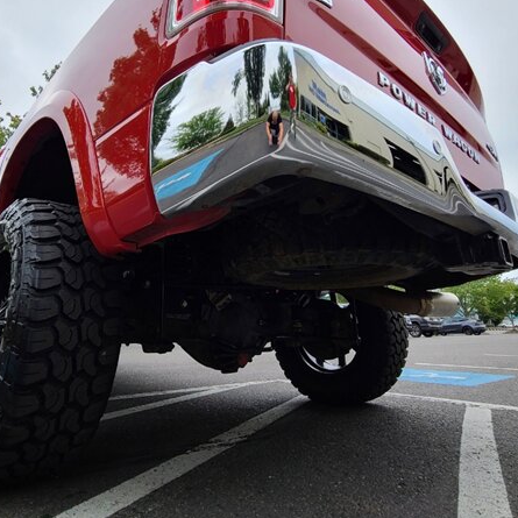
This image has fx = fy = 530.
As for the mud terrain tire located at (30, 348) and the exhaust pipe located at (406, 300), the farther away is the exhaust pipe.
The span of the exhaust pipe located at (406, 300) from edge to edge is 0.08 m.
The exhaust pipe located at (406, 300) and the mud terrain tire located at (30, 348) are 1.59 m apart.
